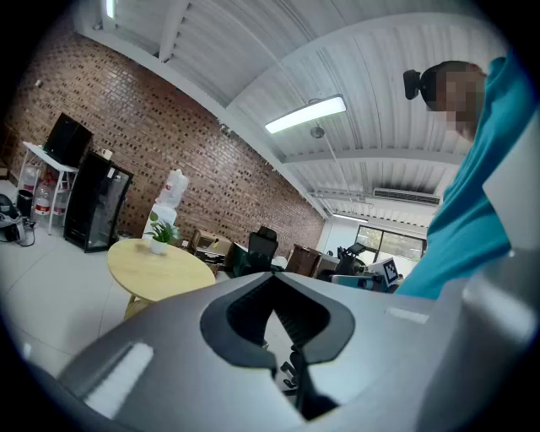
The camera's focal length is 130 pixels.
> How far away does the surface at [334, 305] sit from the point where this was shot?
~0.057 meters
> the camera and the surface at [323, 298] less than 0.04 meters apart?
No
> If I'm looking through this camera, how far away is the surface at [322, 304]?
~0.060 meters
